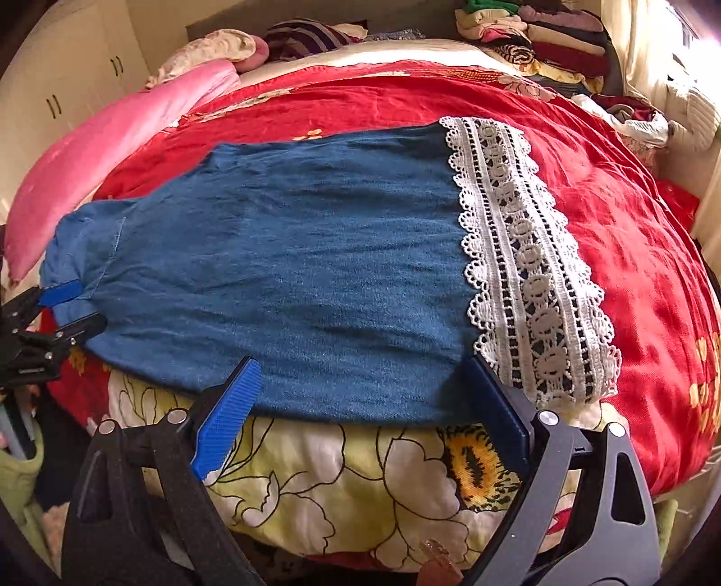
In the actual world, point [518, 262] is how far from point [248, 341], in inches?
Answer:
About 5.4in, straight-line.
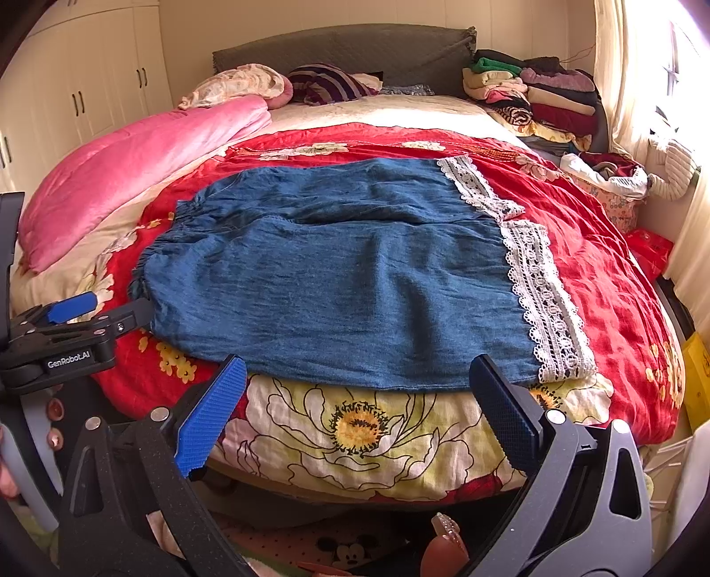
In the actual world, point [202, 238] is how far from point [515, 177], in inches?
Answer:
About 19.2in, straight-line.
